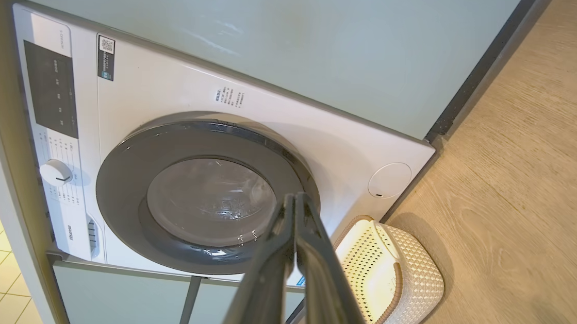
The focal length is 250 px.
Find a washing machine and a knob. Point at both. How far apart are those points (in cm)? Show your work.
Washing machine: at (178, 144), depth ~ 46.9 cm
Knob: at (54, 170), depth ~ 49.1 cm
Gap in the image plane ~ 27.3 cm
Depth gap = 49.1 - 46.9 = 2.2 cm
Distance = sqrt(gap in the image plane**2 + depth gap**2) = sqrt(27.3**2 + 2.2**2) = 27.4 cm
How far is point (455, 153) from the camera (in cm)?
59.2
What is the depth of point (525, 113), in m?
0.47
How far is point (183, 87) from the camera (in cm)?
44.0
